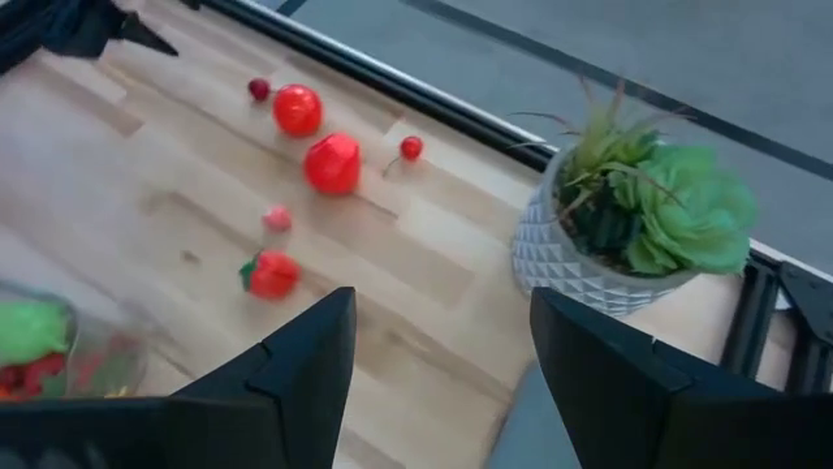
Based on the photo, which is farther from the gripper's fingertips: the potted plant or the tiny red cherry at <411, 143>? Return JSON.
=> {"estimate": "tiny red cherry"}
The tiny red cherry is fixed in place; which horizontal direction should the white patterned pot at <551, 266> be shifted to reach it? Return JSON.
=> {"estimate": "left"}
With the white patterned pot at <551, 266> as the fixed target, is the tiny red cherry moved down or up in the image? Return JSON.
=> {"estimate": "down"}
